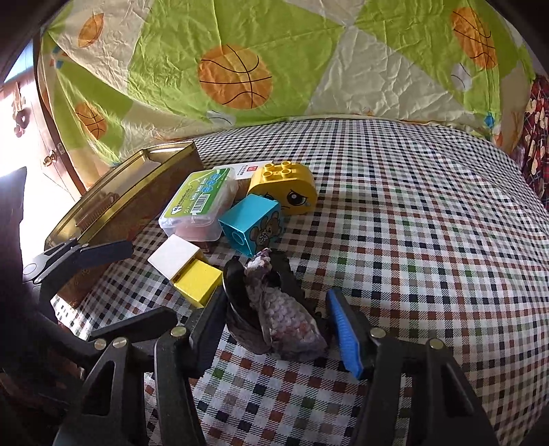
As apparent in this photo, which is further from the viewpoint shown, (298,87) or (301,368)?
(298,87)

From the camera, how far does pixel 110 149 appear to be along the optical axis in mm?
468

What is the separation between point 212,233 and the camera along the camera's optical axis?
157 mm

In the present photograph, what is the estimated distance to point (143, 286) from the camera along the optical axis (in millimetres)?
159

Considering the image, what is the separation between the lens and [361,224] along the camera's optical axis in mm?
168

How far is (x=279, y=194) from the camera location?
176 millimetres

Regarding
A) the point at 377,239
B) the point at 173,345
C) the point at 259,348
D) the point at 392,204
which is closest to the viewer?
the point at 173,345

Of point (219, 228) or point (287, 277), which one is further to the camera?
point (219, 228)

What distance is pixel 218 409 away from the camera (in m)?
0.09

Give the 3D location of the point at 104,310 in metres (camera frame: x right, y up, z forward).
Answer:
(-0.166, -0.071, 0.143)

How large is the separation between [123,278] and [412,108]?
1.764ft

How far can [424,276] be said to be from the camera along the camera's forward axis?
12.1cm

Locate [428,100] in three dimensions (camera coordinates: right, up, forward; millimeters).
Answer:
(302, 272, 273)

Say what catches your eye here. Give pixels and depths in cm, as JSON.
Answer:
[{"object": "knit-covered clip", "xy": [275, 309], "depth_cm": 9.5}]

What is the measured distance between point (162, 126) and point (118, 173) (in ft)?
0.69

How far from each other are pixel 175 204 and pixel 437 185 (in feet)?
0.90

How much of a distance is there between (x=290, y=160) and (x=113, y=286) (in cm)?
26.5

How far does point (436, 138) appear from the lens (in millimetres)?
270
